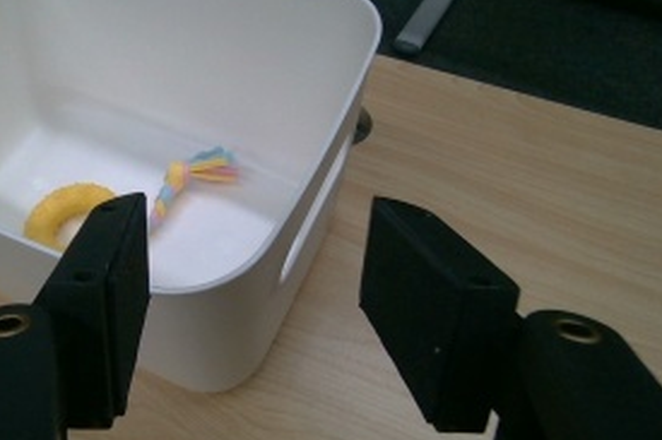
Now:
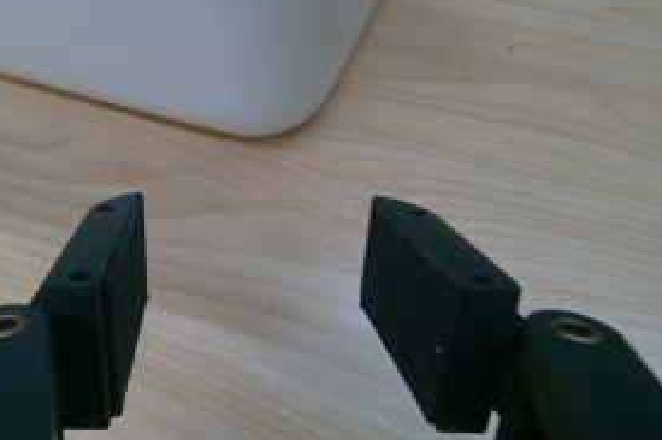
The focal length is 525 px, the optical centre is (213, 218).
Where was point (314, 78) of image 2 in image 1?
[247, 364]
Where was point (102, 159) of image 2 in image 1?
hidden
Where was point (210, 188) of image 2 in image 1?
[166, 427]
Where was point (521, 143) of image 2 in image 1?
[402, 411]
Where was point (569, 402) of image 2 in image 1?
on the gripper
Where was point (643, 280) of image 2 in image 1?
out of view
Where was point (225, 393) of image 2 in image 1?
out of view
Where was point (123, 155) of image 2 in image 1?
hidden
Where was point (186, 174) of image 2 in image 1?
[149, 411]
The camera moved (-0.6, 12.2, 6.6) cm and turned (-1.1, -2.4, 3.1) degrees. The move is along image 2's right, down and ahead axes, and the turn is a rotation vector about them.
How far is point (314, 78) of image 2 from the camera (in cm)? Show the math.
In image 1: (247, 364)
Lens distortion: small
With the camera's turn undone = (247, 364) rotated by (1.1, 2.4, -3.1) degrees = (276, 351)
Shift in y = 351 − 78 = 273 px
Pixels from centre = 351 − 218 = 133 px
Depth = (focal length × move down − pixels from centre × move ahead) ÷ shift = (525 × 12.2 − 133 × 6.6) ÷ 273 = (6405 − 877.8) ÷ 273 = 5527.2 ÷ 273 = 20.2 cm
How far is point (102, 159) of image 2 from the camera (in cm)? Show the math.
In image 1: hidden, so can't triangulate
Depth by eye ≈ 24.0 cm
